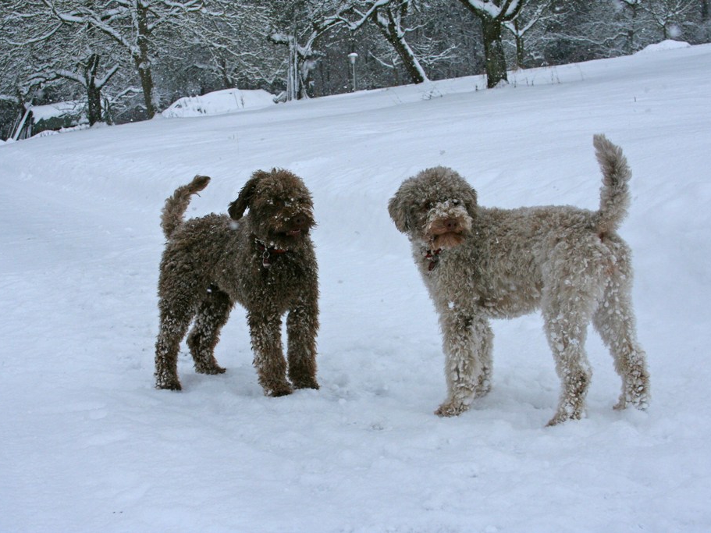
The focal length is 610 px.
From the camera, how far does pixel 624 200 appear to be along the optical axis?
354 centimetres

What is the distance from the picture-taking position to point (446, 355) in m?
4.23

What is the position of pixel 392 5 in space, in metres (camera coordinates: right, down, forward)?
(1.27, -9.09, 21.37)

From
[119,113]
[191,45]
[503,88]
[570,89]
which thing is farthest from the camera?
[119,113]

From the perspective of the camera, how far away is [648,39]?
4331cm

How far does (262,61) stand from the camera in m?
30.5

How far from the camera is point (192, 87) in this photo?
47131 millimetres

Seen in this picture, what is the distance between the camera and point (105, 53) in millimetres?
30023

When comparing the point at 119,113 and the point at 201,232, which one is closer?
the point at 201,232

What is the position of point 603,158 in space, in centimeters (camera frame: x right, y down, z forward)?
(143, -62, 355)

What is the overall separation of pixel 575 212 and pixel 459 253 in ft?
2.59

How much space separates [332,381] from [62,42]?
1125 inches

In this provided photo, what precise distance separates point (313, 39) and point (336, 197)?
1503 centimetres

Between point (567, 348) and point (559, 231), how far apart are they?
2.30 feet

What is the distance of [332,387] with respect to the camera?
481 cm

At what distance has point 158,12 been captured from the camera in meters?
26.4

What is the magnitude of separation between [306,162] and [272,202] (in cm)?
681

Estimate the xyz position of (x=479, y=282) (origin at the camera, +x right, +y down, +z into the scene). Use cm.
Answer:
(84, 11, 415)

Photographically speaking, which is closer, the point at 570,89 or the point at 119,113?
the point at 570,89

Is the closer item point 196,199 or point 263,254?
point 263,254

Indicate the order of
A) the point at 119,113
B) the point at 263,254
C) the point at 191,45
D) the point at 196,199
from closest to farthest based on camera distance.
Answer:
the point at 263,254
the point at 196,199
the point at 191,45
the point at 119,113

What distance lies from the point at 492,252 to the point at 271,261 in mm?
1654

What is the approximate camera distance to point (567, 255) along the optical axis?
11.8ft
